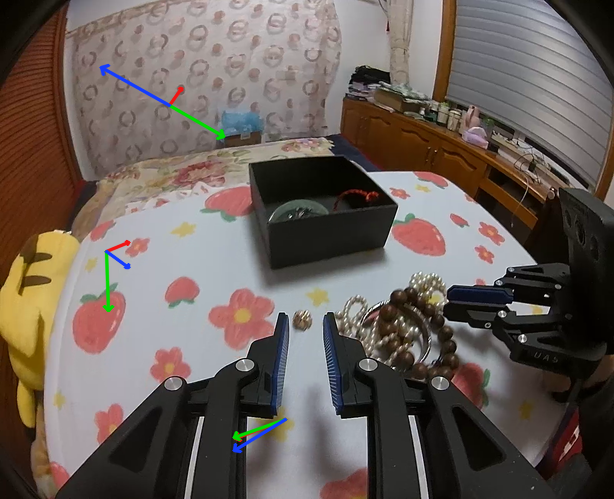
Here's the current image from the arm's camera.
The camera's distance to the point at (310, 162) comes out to 28.1 cm.
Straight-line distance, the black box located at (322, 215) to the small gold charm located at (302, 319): 8.6 cm.
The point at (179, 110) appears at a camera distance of 140.3 cm.
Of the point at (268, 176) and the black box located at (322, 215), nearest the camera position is the black box located at (322, 215).
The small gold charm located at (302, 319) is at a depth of 18.2 cm.
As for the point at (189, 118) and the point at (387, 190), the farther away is the point at (189, 118).
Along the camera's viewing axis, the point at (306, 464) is 10.9 cm out.
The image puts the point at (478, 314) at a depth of 13.6 cm.
